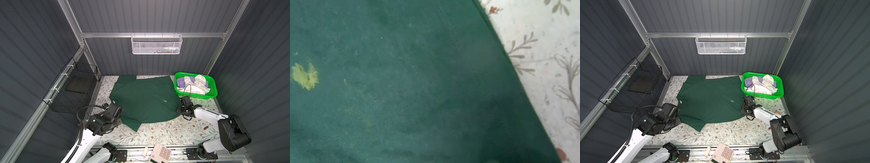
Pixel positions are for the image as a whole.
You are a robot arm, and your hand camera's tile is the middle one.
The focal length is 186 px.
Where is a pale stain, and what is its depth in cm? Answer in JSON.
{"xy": [304, 76], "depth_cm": 13.8}
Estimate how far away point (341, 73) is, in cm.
13.1
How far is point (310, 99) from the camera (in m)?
0.14
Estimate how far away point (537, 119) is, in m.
0.11
